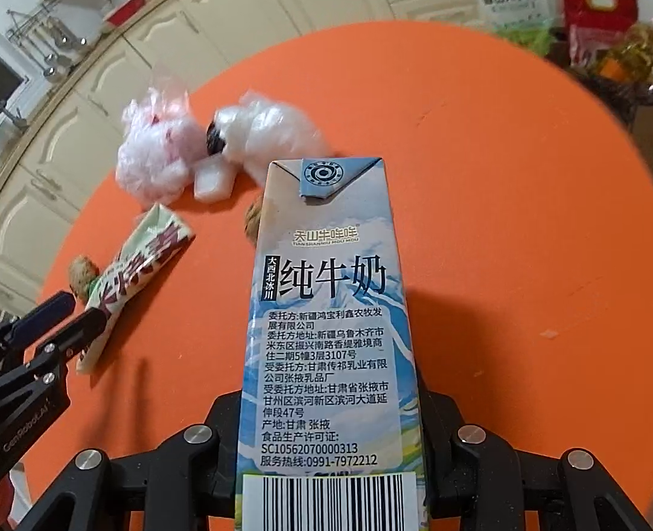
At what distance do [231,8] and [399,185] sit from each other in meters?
1.65

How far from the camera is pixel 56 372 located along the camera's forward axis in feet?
0.54

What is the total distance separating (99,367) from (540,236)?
0.31 meters

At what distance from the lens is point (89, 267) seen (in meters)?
0.29

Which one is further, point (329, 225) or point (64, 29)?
point (64, 29)

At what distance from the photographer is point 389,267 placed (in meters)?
0.10

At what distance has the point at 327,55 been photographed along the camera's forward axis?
0.992ft

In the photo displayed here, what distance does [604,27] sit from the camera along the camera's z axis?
681 millimetres

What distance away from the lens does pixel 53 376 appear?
159 mm

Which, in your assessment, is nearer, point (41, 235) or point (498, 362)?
point (498, 362)

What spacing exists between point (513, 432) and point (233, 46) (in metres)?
1.87

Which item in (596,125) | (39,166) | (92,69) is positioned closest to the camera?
(596,125)

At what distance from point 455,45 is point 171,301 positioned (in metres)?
0.28

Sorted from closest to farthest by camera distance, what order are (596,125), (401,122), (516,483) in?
(516,483)
(596,125)
(401,122)

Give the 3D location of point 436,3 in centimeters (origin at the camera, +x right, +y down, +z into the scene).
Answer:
(42.8, -103.8, 116.3)

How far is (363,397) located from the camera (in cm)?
7.7

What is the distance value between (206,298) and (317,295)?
0.489 feet

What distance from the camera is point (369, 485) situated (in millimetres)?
65

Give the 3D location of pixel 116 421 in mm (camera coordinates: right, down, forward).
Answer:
(-147, 108, 213)

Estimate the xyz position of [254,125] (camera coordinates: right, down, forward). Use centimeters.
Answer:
(-4.3, -8.4, 21.0)

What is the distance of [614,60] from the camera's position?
62.7 cm

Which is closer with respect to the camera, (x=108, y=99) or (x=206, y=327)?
(x=206, y=327)

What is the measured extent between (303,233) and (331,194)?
17 millimetres
